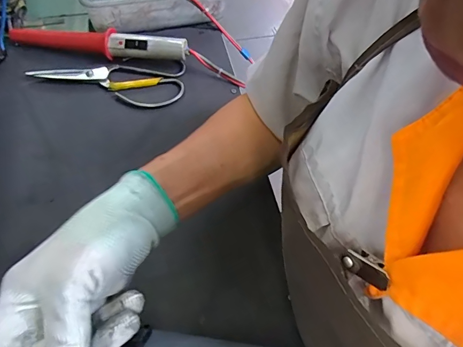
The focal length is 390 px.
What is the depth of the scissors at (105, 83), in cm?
51.3
